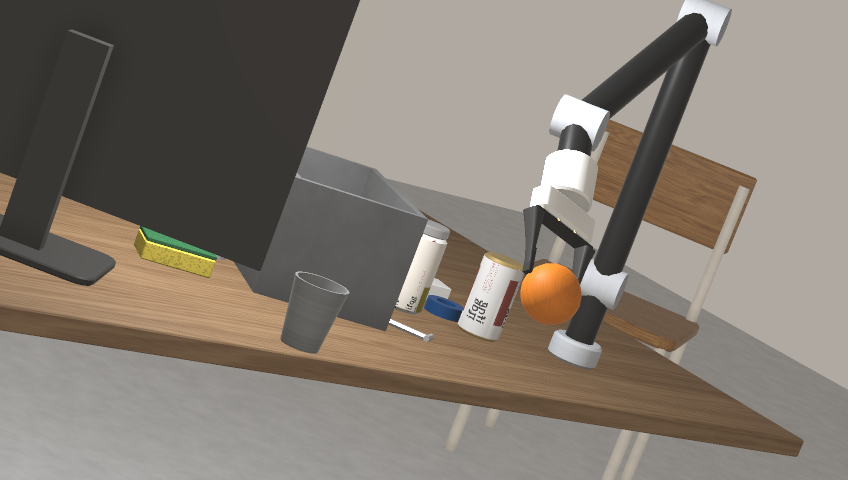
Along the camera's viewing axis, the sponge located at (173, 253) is 2.7 m out.
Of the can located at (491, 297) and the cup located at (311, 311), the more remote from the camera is the can.
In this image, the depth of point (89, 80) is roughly 2.5 m.
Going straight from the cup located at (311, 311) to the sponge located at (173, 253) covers 0.3 m.
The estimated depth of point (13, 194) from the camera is 2.5 m.
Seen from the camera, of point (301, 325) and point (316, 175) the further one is point (316, 175).
